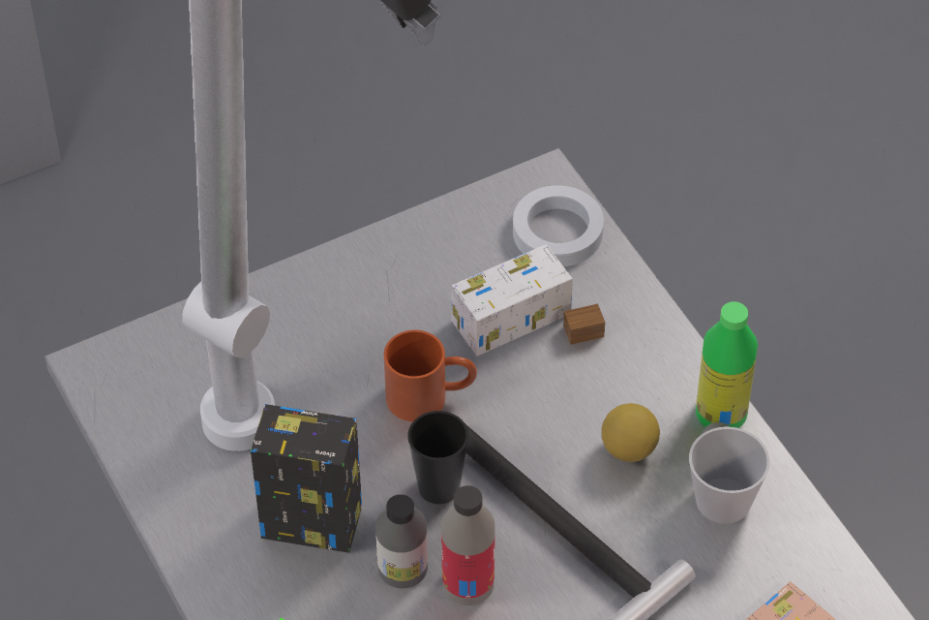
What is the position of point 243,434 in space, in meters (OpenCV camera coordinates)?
(-0.251, 0.141, 2.814)

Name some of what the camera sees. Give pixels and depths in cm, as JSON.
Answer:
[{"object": "bottle", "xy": [727, 369], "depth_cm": 276.1}]

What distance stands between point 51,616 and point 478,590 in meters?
1.139

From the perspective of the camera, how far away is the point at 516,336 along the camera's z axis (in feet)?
9.633

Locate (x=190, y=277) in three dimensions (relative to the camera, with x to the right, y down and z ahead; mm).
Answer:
(-447, -53, 4034)

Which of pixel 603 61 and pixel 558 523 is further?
pixel 603 61

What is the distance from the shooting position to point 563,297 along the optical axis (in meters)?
2.929

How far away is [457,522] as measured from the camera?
261.0 cm

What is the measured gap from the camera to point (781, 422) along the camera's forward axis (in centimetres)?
384.8

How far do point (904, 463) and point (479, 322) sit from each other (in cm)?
115.6

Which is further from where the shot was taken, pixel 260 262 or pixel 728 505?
pixel 260 262

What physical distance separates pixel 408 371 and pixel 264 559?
11.75 inches

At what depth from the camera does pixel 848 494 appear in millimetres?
3764

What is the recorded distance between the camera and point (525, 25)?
4.392 meters

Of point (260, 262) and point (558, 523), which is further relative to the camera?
point (260, 262)

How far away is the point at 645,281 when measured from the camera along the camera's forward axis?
9.826 feet

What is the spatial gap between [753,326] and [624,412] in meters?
1.212

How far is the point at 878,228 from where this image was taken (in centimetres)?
409.6
